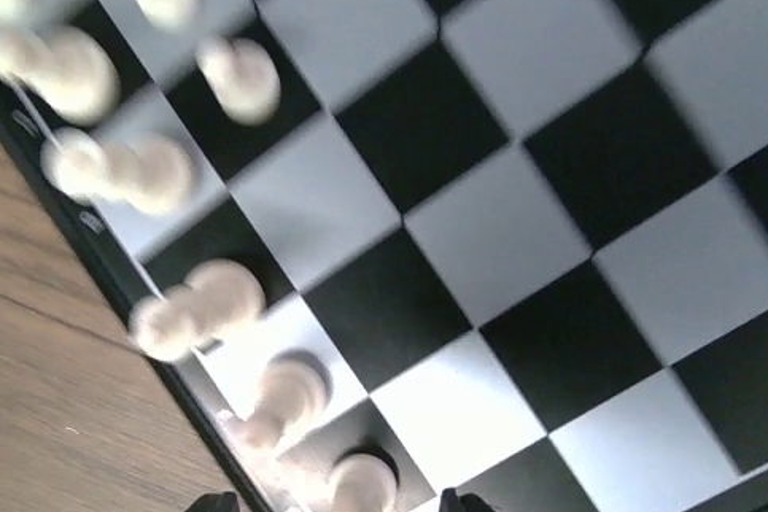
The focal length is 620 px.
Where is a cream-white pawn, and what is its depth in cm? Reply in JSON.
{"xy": [220, 299], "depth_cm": 14.3}
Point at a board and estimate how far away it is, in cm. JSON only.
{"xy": [533, 196], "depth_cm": 14.4}
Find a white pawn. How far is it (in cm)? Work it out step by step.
Location: (237, 67)
Edges: (222, 40), (265, 117)
Apparent span = √((265 - 222)² + (117 - 40)²) = 88 px
Physical span ≈ 2.0 cm
Depth = focal length · physical span / apparent span = 620 · 2.0 / 88 = 14.1 cm
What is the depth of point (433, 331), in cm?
15.2
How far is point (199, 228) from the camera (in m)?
0.160
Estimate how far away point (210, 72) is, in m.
0.141
